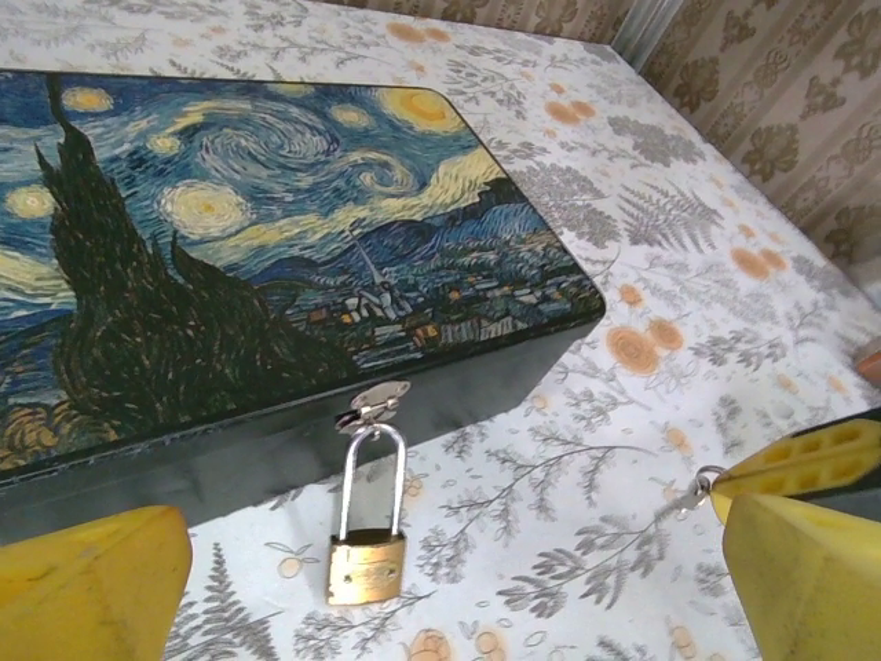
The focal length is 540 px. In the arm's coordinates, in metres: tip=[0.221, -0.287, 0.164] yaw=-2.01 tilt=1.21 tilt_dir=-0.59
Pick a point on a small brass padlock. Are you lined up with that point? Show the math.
Small brass padlock: at (365, 563)
Going straight down, the gripper lands: below the picture
Error right in the picture ≈ 0.010 m
Error up in the picture ≈ 0.033 m
Picture right, in the arm's axes = (cos(yaw), sin(yaw)) = (cos(-2.01), sin(-2.01)) = (-0.425, -0.905)
Picture up, in the arm's axes = (-sin(yaw), cos(yaw)) = (0.905, -0.425)
Move = error right × picture right + error up × picture up = 0.010 × (-0.425, -0.905) + 0.033 × (0.905, -0.425) = (0.026, -0.023) m
Goal = tip + move = (0.221, -0.287) + (0.026, -0.023) = (0.247, -0.310) m
Length of the move = √(0.026² + (-0.023)²) = 0.035 m
Lined up (within 0.02 m)? 0.035 ≥ 0.02, so no
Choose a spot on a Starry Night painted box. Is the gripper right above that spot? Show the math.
Starry Night painted box: at (247, 262)
Going straight down, the gripper lands: below the picture
Error right in the picture ≈ -0.056 m
Error up in the picture ≈ 0.111 m
Picture right, in the arm's axes = (cos(yaw), sin(yaw)) = (cos(-2.01), sin(-2.01)) = (-0.425, -0.905)
Picture up, in the arm's axes = (-sin(yaw), cos(yaw)) = (0.905, -0.425)
Move = error right × picture right + error up × picture up = -0.056 × (-0.425, -0.905) + 0.111 × (0.905, -0.425) = (0.124, 0.004) m
Goal = tip + move = (0.221, -0.287) + (0.124, 0.004) = (0.345, -0.283) m
Length of the move = √(0.124² + 0.004²) = 0.124 m
Lined up (within 0.02 m)? 0.124 ≥ 0.02, so no
